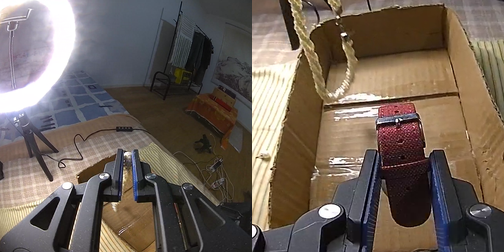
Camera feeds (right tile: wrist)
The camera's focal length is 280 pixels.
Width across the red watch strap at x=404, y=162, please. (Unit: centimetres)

1.9 centimetres

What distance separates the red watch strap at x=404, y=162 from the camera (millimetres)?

109 millimetres

